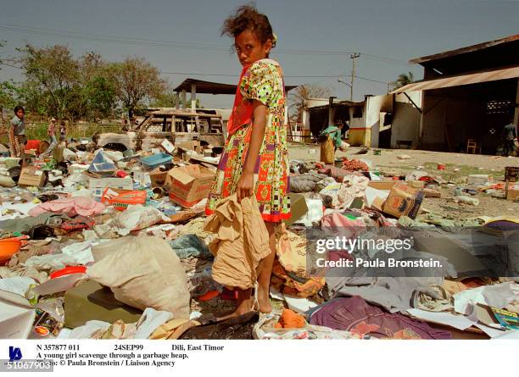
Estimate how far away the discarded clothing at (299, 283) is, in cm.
216.2
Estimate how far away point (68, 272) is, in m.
2.338
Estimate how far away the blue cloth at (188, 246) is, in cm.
277.5
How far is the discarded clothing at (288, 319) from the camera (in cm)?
175.1
